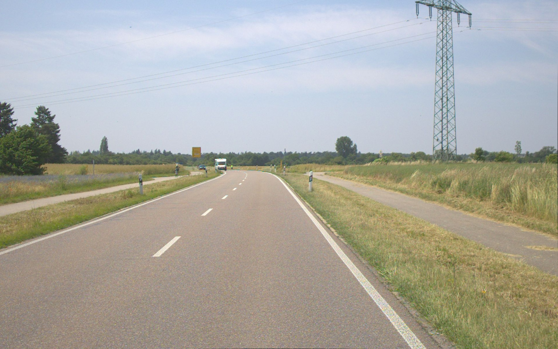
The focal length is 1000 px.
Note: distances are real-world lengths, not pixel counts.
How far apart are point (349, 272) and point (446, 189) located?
1339 inches

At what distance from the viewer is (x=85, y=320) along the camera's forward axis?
9.51 meters

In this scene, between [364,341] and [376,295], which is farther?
[376,295]

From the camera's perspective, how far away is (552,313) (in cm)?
1042

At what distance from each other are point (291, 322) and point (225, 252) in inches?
279

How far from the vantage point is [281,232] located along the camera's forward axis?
21.0 metres

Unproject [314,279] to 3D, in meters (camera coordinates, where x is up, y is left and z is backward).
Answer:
(-1.38, -0.48, -12.70)

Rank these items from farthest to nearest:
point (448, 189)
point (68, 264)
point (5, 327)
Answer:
point (448, 189), point (68, 264), point (5, 327)

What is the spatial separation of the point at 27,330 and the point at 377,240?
9.55m

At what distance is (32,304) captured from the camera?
34.8 ft

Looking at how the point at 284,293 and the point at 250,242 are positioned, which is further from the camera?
the point at 250,242

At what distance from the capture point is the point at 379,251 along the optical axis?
15878 millimetres

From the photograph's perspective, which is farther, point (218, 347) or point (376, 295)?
point (376, 295)

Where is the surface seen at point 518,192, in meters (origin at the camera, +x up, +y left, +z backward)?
(-0.71, -8.12, -33.44)

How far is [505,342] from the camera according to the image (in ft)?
26.2

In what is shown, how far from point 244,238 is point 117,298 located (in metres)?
8.45

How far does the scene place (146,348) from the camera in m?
8.12

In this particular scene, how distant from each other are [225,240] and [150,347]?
10651 millimetres

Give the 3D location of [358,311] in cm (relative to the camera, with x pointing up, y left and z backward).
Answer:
(-141, -82, -1008)

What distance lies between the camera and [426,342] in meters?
8.44

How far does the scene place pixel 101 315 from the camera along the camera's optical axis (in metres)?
9.84

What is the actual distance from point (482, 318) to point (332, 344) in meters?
1.73

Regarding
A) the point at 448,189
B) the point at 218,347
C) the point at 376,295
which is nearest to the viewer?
the point at 218,347
